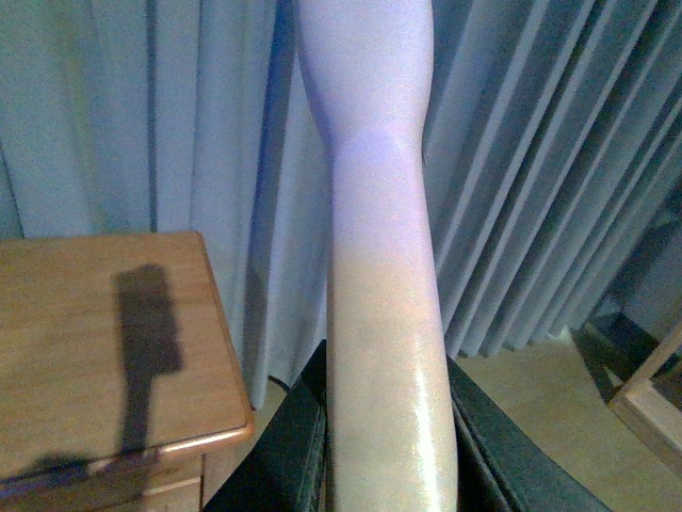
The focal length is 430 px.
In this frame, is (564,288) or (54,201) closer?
(54,201)

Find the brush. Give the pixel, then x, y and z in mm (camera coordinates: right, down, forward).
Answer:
[378,268], at (7, 1, 82)

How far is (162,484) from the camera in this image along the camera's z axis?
48.2cm

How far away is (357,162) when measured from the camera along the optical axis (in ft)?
0.306

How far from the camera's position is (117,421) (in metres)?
0.437

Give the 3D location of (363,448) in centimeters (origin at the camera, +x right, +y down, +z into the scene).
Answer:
(0.4, 3.2, 7.1)

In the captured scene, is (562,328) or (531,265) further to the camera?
(562,328)

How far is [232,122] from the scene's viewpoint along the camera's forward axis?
69.4 cm

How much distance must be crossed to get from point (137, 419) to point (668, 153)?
136.5cm

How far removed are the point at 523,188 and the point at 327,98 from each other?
0.964 metres

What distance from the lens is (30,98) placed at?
57.3cm

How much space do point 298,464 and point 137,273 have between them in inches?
24.89

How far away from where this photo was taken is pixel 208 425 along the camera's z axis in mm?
453

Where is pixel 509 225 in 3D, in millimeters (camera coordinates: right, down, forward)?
(407, -84, 1017)

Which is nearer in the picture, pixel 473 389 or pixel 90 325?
pixel 473 389

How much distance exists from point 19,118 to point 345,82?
0.675 meters

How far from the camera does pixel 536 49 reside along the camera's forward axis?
79.7cm

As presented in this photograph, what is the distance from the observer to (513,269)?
45.12 inches
